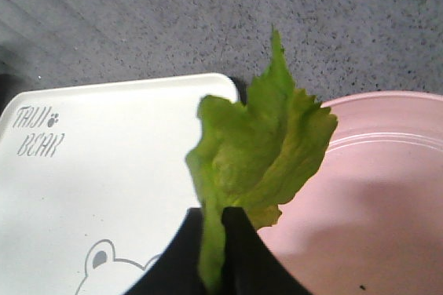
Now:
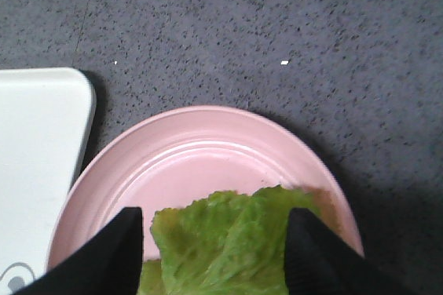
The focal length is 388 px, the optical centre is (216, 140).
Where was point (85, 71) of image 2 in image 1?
[229, 77]
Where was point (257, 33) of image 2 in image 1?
[420, 26]
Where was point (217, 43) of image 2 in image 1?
[372, 40]
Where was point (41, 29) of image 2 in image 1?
[187, 44]
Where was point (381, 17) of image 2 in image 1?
out of view
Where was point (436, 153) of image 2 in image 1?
out of view
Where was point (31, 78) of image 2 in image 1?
[178, 85]
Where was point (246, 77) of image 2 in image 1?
[409, 71]
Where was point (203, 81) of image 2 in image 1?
[356, 78]
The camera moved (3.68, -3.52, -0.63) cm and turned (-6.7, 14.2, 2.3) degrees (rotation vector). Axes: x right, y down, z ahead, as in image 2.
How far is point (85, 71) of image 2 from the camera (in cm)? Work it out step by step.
Match in image 1: (229, 77)
Lens distortion: small
Without the rotation = (229, 77) rotated by (6.7, -14.2, -2.3) degrees = (127, 28)
Parallax in y = 28 − 71 = -43 px
Pixels from centre = 28 − 140 = -112 px
Depth = (focal length × move down − pixels from centre × move ahead) / parallax = (388 × (-3.52) − (-112) × (-0.63)) / (-43) = (-1365.76 − 70.56) / (-43) = -1436.32 / (-43) = 33.4 cm
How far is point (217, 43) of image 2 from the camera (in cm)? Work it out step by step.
Match in image 1: (372, 40)
Lens distortion: small
Without the rotation = (372, 40) rotated by (6.7, -14.2, -2.3) degrees = (267, -6)
Parallax in x = 267 − 217 = 50 px
Pixels from centre = 267 − 216 = 51 px
Depth = (focal length × move right − pixels from centre × move ahead) / parallax = (388 × 3.68 − 51 × (-0.63)) / 50 = (1427.84 − (-32.13)) / 50 = 1459.97 / 50 = 29.2 cm
